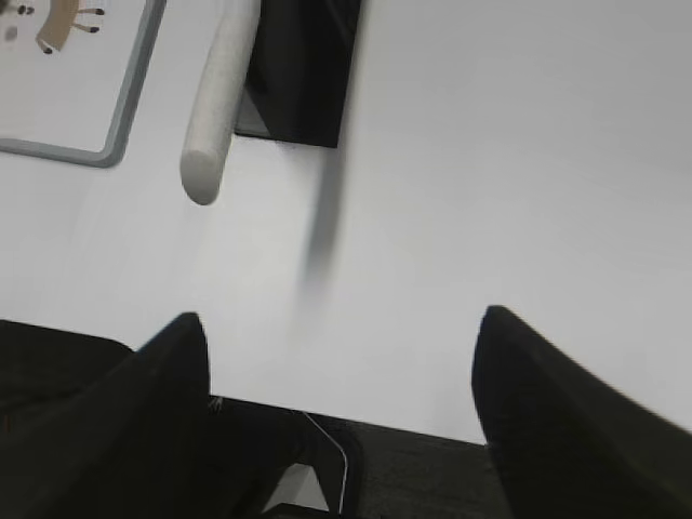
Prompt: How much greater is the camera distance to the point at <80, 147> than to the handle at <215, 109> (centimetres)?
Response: Approximately 15.9 cm

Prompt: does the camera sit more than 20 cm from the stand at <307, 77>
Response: Yes

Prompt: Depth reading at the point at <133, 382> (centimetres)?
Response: Approximately 8.4 cm

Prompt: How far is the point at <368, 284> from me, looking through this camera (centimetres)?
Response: Approximately 37.1 cm

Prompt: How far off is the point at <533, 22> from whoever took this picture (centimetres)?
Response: Approximately 39.8 cm

